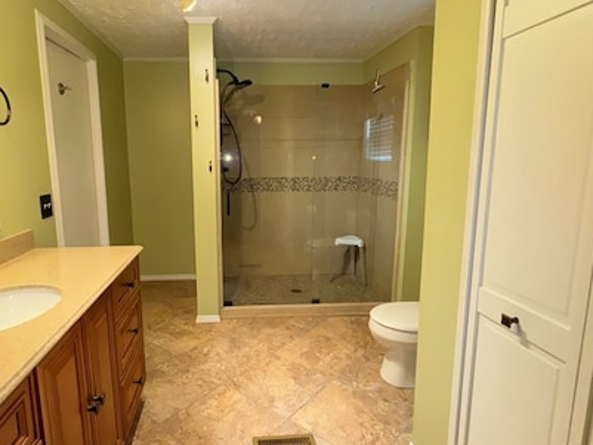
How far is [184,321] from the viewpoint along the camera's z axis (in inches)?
113

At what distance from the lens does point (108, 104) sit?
2.92 metres

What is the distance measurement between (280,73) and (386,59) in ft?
3.14

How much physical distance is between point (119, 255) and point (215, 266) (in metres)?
1.21

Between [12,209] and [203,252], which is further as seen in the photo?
[203,252]

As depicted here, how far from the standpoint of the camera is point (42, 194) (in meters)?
1.78

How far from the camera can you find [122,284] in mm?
1530

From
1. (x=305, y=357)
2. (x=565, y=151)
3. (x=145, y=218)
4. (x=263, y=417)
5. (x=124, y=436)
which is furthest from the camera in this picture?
(x=145, y=218)

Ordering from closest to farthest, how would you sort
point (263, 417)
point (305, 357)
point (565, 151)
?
point (565, 151) < point (263, 417) < point (305, 357)

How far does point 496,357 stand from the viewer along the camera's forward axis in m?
1.22

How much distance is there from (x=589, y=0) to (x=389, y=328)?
1.59 m

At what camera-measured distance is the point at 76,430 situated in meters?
1.03

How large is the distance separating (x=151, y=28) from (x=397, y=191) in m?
2.27

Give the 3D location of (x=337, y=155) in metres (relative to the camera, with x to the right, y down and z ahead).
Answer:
(0.37, -0.68, 3.81)

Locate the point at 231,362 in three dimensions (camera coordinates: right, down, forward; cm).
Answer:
(-44, 91, 232)

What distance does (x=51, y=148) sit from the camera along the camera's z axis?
1.85 metres

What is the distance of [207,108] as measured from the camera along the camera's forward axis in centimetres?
256

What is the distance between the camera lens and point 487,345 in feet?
4.09

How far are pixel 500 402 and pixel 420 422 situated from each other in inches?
20.7

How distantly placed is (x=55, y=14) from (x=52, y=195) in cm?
105

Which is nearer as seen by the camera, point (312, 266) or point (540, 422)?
point (540, 422)

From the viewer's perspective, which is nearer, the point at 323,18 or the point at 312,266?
the point at 323,18

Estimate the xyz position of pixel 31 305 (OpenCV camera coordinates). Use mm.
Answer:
(-977, 304, 1216)
